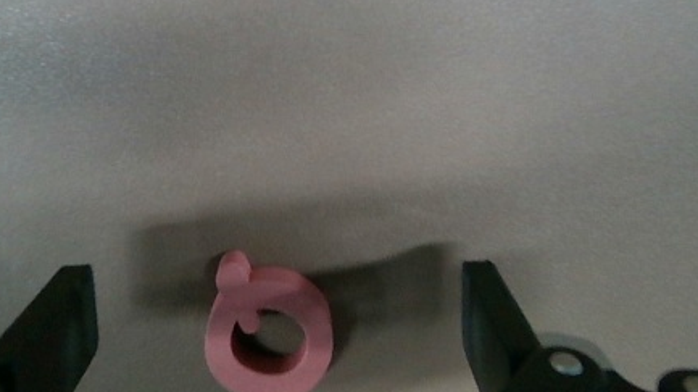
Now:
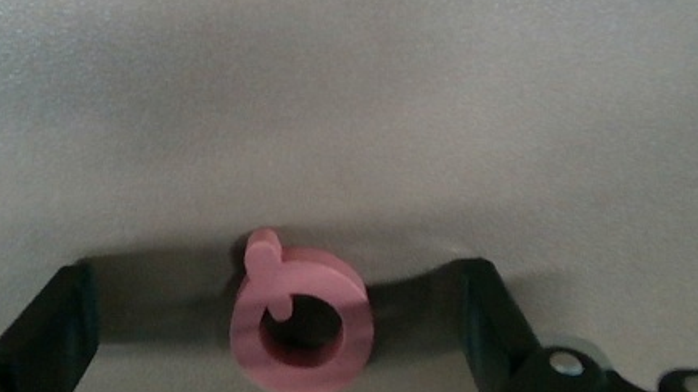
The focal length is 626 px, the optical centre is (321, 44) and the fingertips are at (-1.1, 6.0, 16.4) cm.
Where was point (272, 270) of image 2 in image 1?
[241, 288]
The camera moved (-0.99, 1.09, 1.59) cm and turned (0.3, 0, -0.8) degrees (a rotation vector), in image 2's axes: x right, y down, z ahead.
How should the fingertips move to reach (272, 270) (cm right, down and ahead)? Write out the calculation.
Match in image 1: (241, 288)
Lens distortion: small
With the camera's turn undone = (241, 288) rotated by (-0.3, 0, 0.8) degrees = (237, 291)
Disparity in x = 237 - 272 = -35 px
Pixels from centre = 237 - 321 = -84 px
Depth = (focal length * move right - pixels from centre * move ahead) / disparity = (626 * (-0.99) - (-84) * 1.59) / (-35) = (-619.74 - (-133.56)) / (-35) = -486.18 / (-35) = 13.9 cm
Right of the camera = (x - centre x) * depth / focal length = (272 - 321) * 13.9 / 626 = -1.1 cm
Down from the camera = (y - centre y) * depth / focal length = (270 - 44) * 13.9 / 626 = 5.0 cm
From the fingertips = (right, down, depth) - fingertips = (-1.1, 5.0, 13.9) - (-1.1, 6.0, 16.4) = (0.0, -1.0, -2.5) cm
Between the fingers? maybe
